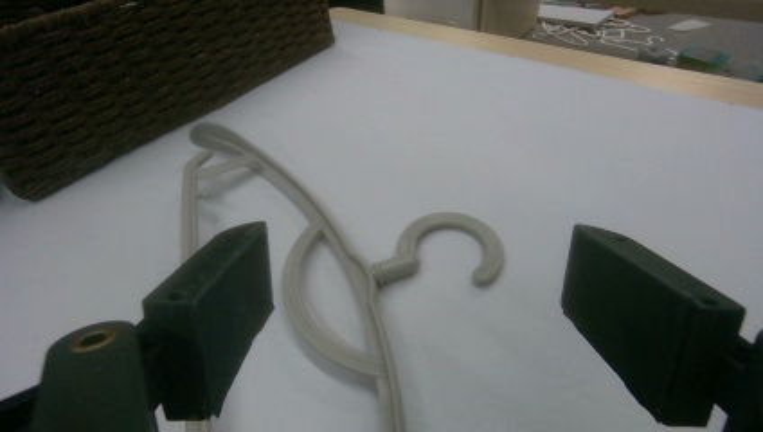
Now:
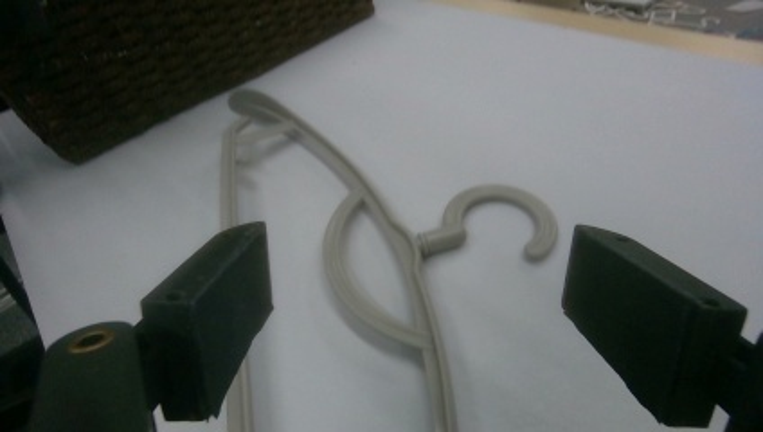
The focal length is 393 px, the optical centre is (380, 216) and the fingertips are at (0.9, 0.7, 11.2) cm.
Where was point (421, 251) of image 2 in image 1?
[377, 280]
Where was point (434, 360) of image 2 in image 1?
[387, 388]
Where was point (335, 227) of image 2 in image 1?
[295, 259]
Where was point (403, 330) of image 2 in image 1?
[359, 359]
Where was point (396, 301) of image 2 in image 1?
[353, 331]
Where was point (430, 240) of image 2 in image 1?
[385, 269]
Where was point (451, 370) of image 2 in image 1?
[404, 396]
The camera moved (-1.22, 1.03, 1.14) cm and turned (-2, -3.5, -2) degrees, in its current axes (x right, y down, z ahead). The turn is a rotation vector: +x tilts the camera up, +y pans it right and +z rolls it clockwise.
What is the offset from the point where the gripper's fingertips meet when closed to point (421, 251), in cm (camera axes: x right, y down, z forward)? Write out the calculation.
In image 1: (377, 280)
Lens distortion: small
Corrected for the turn = (377, 280) rotated by (2, 3.5, 2) degrees = (399, 266)
Parallax in x = 399 − 421 = -22 px
Pixels from centre = 399 − 380 = 19 px
Depth = (focal length × move right − pixels from centre × move ahead) ÷ parallax = (393 × (-1.22) − 19 × 1.14) ÷ (-22) = (-479.46 − 21.66) ÷ (-22) = -501.12 ÷ (-22) = 22.8 cm
Right of the camera = (x − centre x) × depth ÷ focal length = (421 − 380) × 22.8 ÷ 393 = 2.4 cm
Down from the camera = (y − centre y) × depth ÷ focal length = (251 − 216) × 22.8 ÷ 393 = 2.0 cm
From the fingertips = (right, down, depth) − fingertips = (2.4, 2.0, 22.8) − (0.9, 0.7, 11.2) = (1.5, 1.3, 11.6) cm
Would closing now pinch that exact spot? no
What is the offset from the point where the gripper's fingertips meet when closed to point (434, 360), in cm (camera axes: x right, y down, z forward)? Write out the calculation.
In image 1: (387, 388)
Lens distortion: small
Corrected for the turn = (387, 388) rotated by (2, 3.5, 2) degrees = (405, 373)
Parallax in x = 405 − 434 = -29 px
Pixels from centre = 405 − 380 = 25 px
Depth = (focal length × move right − pixels from centre × move ahead) ÷ parallax = (393 × (-1.22) − 25 × 1.14) ÷ (-29) = (-479.46 − 28.5) ÷ (-29) = -507.96 ÷ (-29) = 17.5 cm
Right of the camera = (x − centre x) × depth ÷ focal length = (434 − 380) × 17.5 ÷ 393 = 2.4 cm
Down from the camera = (y − centre y) × depth ÷ focal length = (360 − 216) × 17.5 ÷ 393 = 6.4 cm
From the fingertips = (right, down, depth) − fingertips = (2.4, 6.4, 17.5) − (0.9, 0.7, 11.2) = (1.5, 5.7, 6.3) cm
Would closing now pinch that exact spot? no
